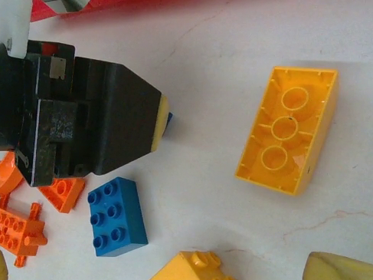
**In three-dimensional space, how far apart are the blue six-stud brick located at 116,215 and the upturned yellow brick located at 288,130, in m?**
Roughly 0.117 m in a straight line.

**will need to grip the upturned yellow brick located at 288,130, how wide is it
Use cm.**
Just about 3.6 cm.

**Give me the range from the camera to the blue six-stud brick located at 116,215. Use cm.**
That's 20.0 cm.

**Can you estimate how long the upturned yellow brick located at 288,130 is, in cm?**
Approximately 6.3 cm.

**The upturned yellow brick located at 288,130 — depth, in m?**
0.153 m.

